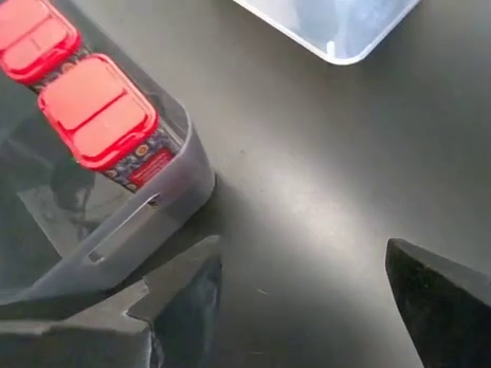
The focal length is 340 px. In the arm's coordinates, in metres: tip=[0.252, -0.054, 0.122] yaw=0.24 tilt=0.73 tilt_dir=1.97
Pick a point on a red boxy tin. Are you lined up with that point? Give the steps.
Red boxy tin: pixel (102, 115)
Going straight down, the gripper lands at: (316, 287)
Gap right in the image ≈ -0.108 m
Gap up in the image ≈ 0.081 m
Image right, in the arm's axes = (cos(yaw), sin(yaw)) = (cos(0.24), sin(0.24)) = (0.971, 0.238)
Image up, in the arm's axes = (-sin(yaw), cos(yaw)) = (-0.238, 0.971)
Move = gap right * image right + gap up * image up = -0.108 * (0.971, 0.238) + 0.081 * (-0.238, 0.971) = (-0.124, 0.053) m
Target = tip + move = (0.252, -0.054) + (-0.124, 0.053) = (0.128, -0.001) m
Length of the move = sqrt((-0.124)^2 + 0.053^2) = 0.135 m
Lined up (within 0.02 m)? 0.135 >= 0.02, so no
